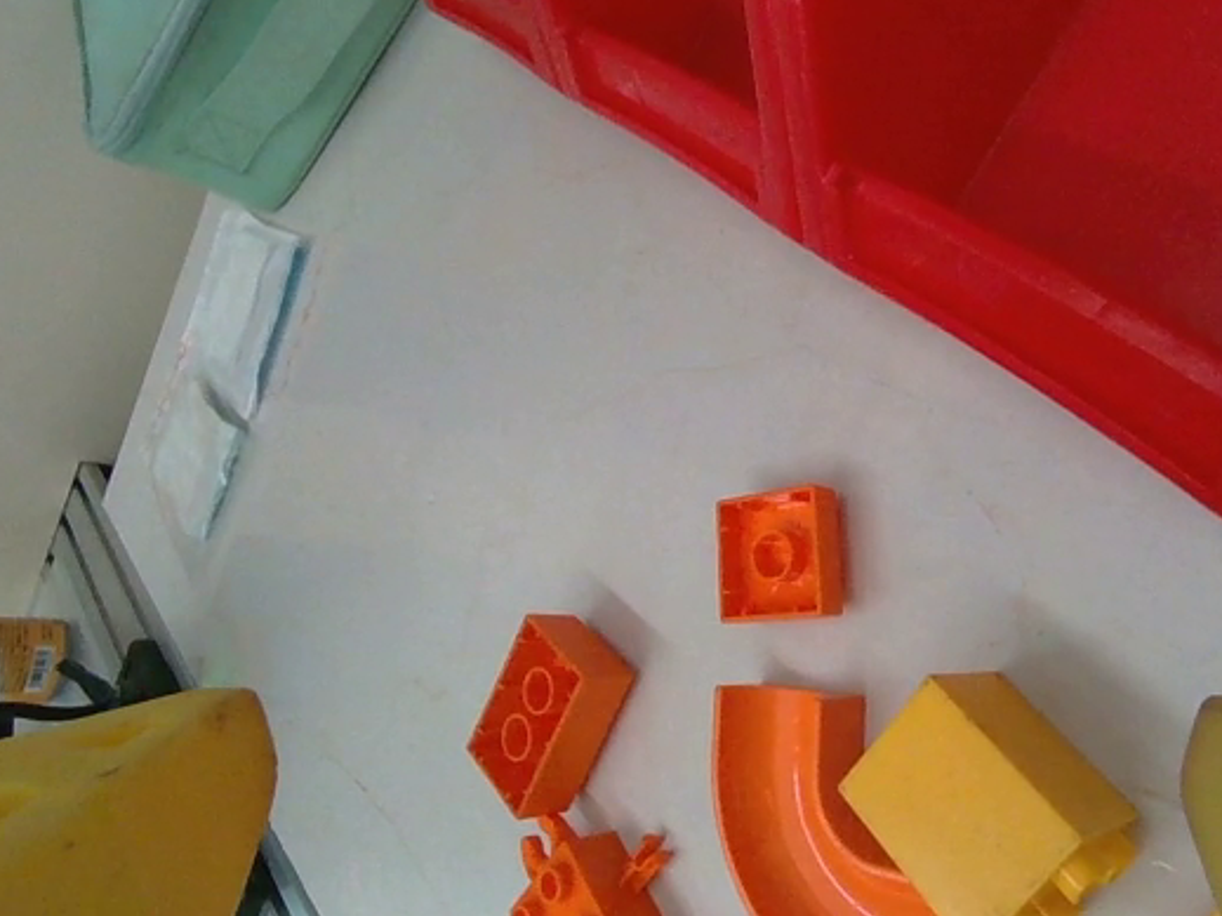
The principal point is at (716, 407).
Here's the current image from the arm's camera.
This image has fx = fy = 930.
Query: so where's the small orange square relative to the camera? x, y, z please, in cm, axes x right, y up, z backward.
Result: (1.6, -3.6, -23.7)
